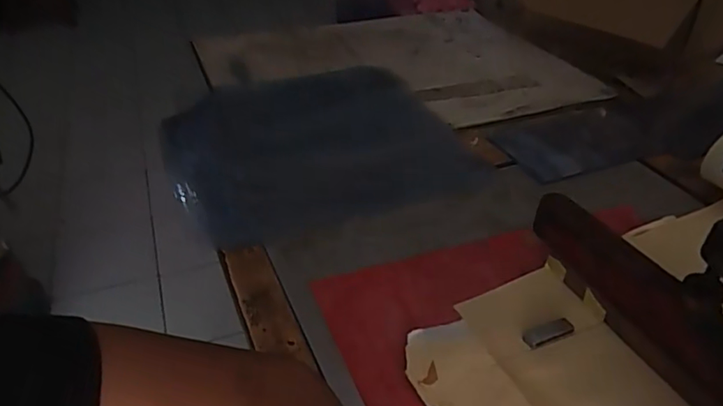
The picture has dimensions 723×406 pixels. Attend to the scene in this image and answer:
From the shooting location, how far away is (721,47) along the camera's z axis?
2.462 ft

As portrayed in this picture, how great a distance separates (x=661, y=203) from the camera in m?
0.50

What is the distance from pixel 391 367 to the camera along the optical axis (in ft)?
1.18

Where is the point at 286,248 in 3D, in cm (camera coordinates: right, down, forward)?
(-6.1, 3.7, 44.8)

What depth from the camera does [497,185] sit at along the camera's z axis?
0.54 meters

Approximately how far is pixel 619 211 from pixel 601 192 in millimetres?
29

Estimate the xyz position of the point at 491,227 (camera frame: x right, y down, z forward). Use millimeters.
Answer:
(112, 21, 475)

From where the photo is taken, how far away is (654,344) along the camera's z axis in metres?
0.35

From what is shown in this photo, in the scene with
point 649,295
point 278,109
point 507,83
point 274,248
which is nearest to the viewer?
point 649,295

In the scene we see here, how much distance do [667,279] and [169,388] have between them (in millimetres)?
292

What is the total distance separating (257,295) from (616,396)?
25.0cm

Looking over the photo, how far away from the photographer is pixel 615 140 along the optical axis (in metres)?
0.63

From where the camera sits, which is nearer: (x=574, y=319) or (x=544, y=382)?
(x=544, y=382)

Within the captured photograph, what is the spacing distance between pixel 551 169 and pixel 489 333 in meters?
0.23

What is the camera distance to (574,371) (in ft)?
1.19

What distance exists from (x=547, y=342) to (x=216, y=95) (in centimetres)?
46.4

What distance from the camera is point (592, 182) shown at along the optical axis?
53.5 cm

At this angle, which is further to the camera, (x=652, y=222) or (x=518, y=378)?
(x=652, y=222)

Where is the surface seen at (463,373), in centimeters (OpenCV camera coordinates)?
(6.5, 11.0, 35.3)

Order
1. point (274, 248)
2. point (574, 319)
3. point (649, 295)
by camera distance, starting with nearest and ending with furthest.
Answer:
point (649, 295)
point (574, 319)
point (274, 248)

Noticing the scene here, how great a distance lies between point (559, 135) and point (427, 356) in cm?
34.2

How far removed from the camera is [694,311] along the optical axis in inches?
12.72

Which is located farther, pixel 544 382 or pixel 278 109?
pixel 278 109
